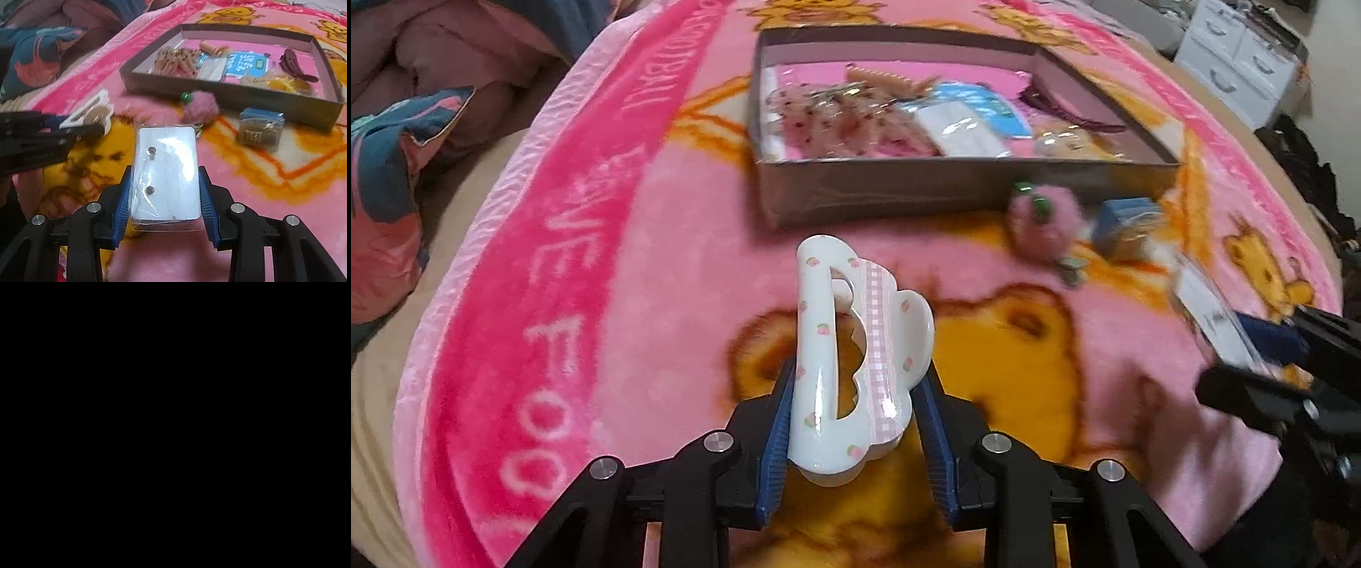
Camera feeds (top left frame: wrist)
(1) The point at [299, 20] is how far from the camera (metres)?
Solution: 0.400 metres
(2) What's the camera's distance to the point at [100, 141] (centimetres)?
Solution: 22.0 centimetres
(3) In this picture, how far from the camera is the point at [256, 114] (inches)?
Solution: 6.7 inches
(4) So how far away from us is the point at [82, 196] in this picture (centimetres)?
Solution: 18.2 centimetres
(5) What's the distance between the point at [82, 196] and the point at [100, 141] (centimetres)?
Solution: 7.1 centimetres
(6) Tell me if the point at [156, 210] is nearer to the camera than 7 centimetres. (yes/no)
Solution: No
